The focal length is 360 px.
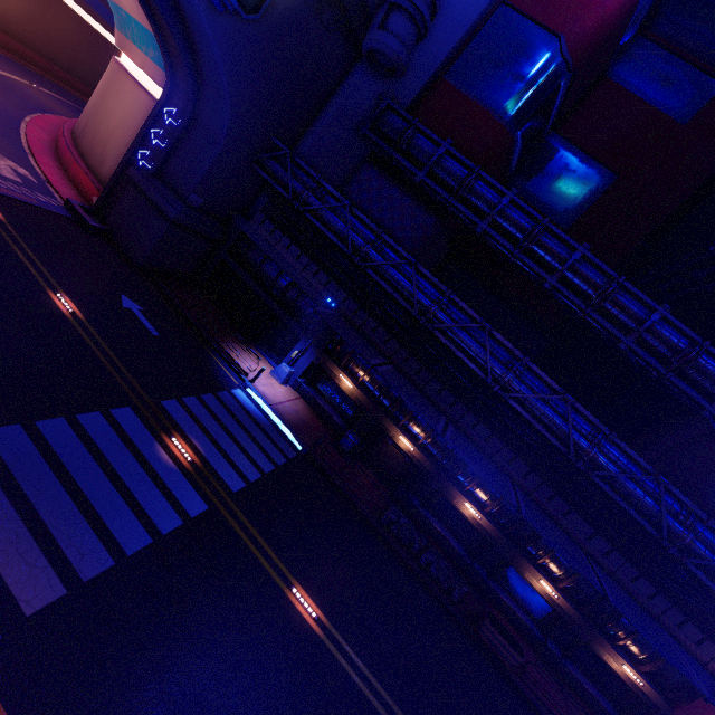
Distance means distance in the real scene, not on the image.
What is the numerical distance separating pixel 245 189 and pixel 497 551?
85.1ft

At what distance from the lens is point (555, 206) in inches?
1137

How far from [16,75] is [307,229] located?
1434 inches

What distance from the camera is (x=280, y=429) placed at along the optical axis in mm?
18219

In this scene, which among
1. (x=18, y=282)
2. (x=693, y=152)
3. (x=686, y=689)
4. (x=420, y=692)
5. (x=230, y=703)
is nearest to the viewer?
(x=230, y=703)

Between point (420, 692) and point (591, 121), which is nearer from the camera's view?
point (420, 692)

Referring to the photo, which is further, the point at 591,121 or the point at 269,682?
the point at 591,121

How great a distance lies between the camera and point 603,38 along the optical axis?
72.3 ft

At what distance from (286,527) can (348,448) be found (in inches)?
299

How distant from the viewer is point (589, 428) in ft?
57.7

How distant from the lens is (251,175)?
2242cm

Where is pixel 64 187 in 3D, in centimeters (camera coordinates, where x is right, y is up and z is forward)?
(-1809, 1051, 2205)

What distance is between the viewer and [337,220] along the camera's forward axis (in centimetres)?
2016

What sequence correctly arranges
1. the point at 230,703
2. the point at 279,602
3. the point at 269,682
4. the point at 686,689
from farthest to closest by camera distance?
the point at 686,689 > the point at 279,602 > the point at 269,682 > the point at 230,703

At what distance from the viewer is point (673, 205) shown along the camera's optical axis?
86.6ft

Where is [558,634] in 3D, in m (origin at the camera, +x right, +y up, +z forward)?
(10.54, -14.54, 18.80)

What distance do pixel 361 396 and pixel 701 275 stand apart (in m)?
25.7

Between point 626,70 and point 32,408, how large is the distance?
41.6m

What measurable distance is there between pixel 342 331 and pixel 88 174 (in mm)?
20149

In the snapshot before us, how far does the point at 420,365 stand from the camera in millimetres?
20250

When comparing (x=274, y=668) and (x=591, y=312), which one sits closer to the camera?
(x=274, y=668)

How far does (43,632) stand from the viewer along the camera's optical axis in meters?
6.78

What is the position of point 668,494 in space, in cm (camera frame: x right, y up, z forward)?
(1469, -646, 1688)
